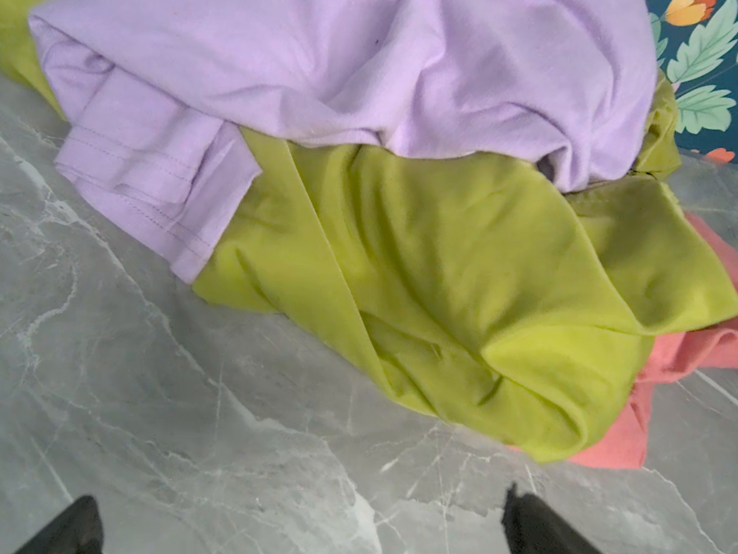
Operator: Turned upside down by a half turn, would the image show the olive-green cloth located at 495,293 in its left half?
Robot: yes
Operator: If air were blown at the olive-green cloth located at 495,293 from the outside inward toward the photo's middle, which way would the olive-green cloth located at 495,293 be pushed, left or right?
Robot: left
